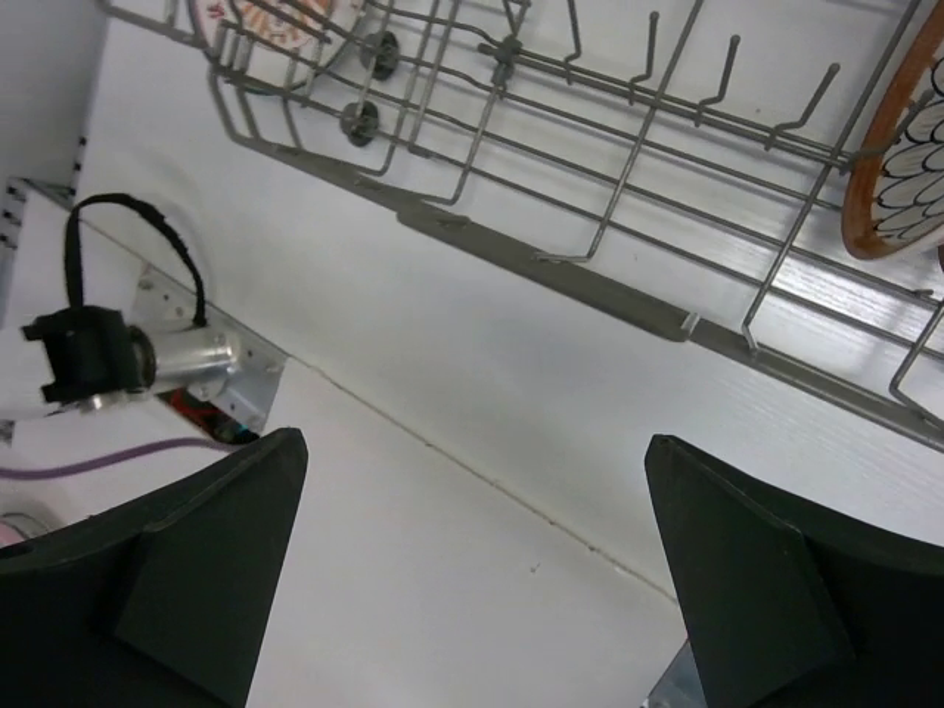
Trimming one side off the image so that the plate at 893,210 stays in, which side goes, the right or left? left
Which half of the frame is the worse place to drop a tool that must not touch the part of the plate at 893,210, right or left? right
